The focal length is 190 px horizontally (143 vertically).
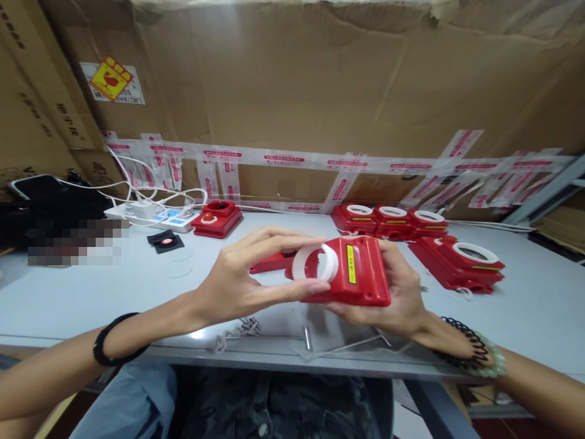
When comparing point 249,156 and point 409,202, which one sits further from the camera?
point 409,202

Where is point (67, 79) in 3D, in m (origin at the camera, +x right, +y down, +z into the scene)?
(-0.388, -0.321, 0.280)

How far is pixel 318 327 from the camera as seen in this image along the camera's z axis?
24.9 cm

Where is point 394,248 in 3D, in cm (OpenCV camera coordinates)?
(9.0, 3.4, 18.8)

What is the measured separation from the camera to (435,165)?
0.440m

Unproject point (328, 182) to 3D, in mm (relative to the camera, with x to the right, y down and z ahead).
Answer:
(78, -113, 455)

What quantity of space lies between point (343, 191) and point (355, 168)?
78 mm

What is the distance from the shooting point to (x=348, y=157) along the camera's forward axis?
41.0cm

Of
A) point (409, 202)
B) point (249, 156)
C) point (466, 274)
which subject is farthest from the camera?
point (409, 202)

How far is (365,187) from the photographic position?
0.478 m

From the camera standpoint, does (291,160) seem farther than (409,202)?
No

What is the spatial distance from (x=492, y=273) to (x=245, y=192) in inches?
19.31

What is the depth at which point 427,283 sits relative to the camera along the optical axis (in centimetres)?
35.3

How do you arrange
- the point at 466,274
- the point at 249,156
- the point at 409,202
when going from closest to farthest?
the point at 466,274 < the point at 249,156 < the point at 409,202

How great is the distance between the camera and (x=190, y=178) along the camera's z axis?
44.3 cm

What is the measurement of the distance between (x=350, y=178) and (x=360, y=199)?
0.108 m

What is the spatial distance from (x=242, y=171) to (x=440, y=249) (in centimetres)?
42.9

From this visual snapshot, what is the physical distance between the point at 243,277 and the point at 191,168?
0.404 meters

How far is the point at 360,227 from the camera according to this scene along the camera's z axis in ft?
1.480

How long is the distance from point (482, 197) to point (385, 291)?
55.4 centimetres

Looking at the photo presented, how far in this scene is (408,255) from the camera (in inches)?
16.68

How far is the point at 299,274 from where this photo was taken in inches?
7.35
